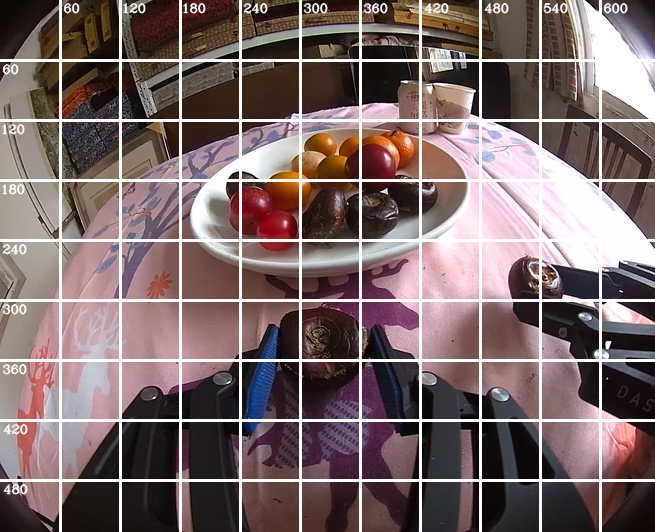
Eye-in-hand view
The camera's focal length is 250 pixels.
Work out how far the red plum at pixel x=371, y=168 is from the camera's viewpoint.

Roughly 0.178 metres.

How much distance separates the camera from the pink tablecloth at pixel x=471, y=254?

Roughly 0.168 metres.

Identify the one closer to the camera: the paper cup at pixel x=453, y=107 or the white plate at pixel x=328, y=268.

The white plate.

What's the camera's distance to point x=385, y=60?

Roughly 1.812 metres.

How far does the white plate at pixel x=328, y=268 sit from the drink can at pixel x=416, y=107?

Roughly 0.345 metres.

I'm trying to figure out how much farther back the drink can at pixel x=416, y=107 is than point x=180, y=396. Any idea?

Roughly 0.245 metres.

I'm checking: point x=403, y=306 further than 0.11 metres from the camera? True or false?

True.

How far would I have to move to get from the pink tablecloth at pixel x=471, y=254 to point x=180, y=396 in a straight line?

Roughly 0.198 metres.

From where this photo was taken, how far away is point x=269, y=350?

Roughly 0.099 metres.

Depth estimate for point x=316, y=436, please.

Roughly 0.105 metres.

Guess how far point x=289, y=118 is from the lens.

Roughly 0.471 metres.

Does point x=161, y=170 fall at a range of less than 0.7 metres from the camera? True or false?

True.

